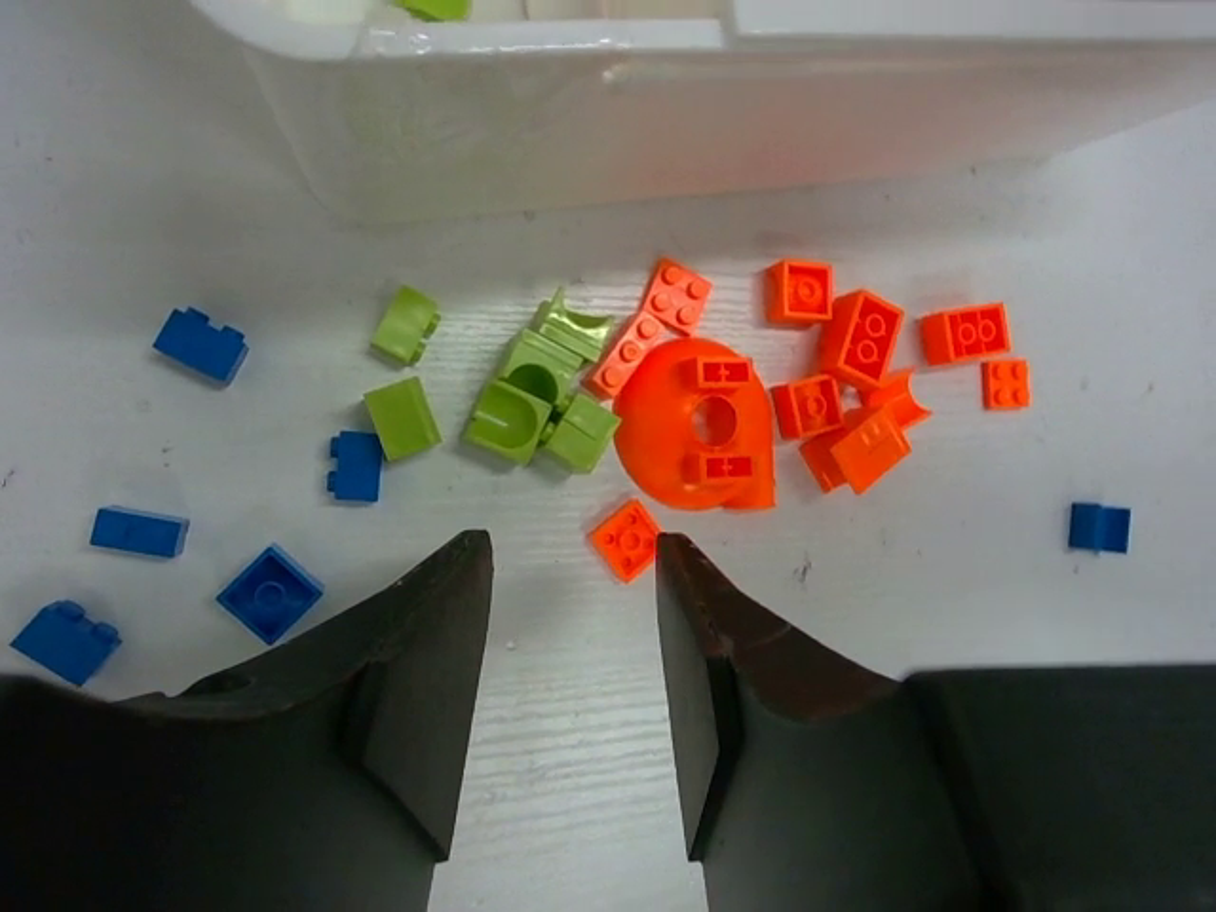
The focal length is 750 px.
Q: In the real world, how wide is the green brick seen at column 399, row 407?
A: 1.2 cm.
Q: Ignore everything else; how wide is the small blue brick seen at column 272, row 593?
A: 1.7 cm.
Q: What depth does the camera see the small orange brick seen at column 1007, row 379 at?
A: 23.8 cm.
